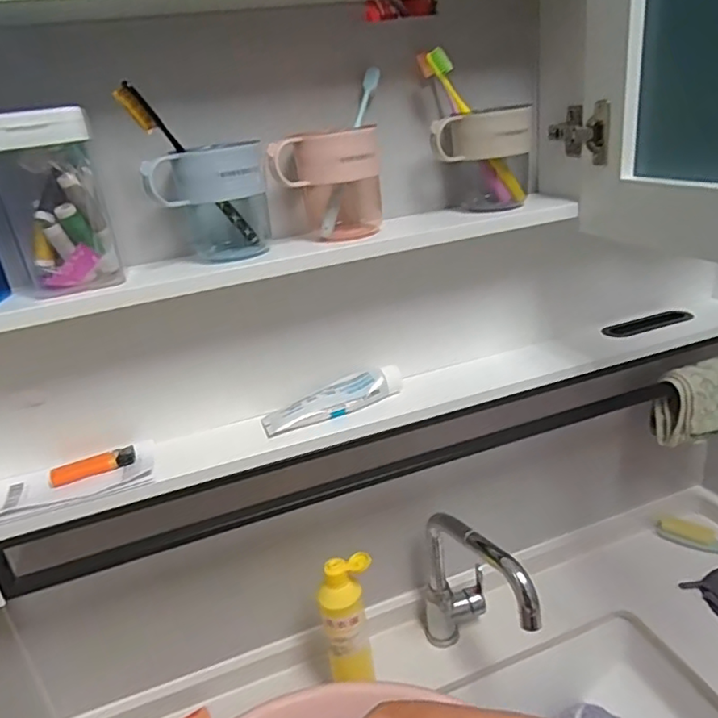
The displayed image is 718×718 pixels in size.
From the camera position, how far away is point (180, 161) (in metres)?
0.52

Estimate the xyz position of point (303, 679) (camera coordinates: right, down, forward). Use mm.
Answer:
(-76, 443, 796)

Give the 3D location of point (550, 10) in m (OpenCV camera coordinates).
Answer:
(0.203, -0.369, 0.610)

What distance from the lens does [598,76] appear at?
0.56 metres

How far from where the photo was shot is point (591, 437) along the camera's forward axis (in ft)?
3.07

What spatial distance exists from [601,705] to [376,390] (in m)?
0.58

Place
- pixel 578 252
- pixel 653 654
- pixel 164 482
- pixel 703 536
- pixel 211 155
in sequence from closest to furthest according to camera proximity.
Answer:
1. pixel 211 155
2. pixel 164 482
3. pixel 578 252
4. pixel 653 654
5. pixel 703 536

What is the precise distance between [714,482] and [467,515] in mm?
425

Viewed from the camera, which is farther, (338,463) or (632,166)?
(338,463)

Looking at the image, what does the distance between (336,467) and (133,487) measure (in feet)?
0.99

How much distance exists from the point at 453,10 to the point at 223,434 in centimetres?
51.6

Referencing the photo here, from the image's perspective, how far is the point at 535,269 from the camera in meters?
0.69

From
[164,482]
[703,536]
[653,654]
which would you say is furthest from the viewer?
[703,536]

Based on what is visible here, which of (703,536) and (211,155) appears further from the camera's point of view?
(703,536)

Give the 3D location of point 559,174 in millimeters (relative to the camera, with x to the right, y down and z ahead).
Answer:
(232, -213, 667)

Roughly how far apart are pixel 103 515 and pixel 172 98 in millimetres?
436

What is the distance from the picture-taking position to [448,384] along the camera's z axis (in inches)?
30.45

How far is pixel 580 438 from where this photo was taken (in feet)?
3.08

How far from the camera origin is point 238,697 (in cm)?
78.0

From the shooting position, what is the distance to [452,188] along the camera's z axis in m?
0.66

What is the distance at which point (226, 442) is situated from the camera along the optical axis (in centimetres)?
63.4

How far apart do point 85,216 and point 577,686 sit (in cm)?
88.9

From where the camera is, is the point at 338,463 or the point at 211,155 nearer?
the point at 211,155
